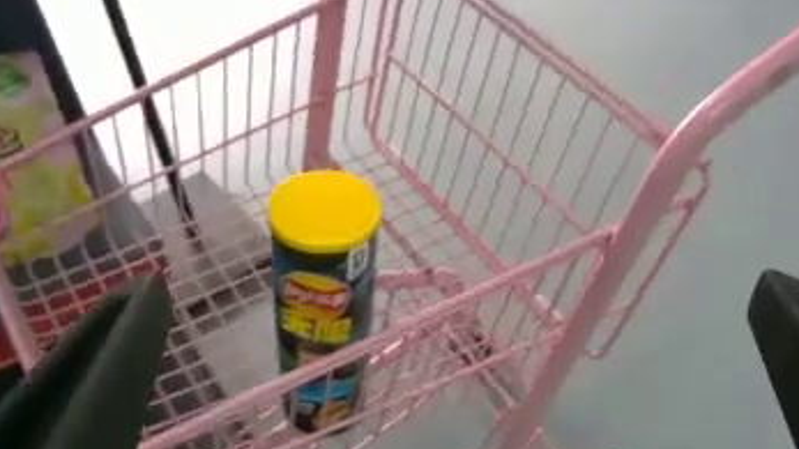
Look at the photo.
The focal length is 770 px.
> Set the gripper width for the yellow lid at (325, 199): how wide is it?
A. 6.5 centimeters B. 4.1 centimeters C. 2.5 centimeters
A. 6.5 centimeters
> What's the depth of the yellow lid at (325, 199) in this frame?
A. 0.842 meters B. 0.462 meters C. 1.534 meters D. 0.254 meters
B. 0.462 meters
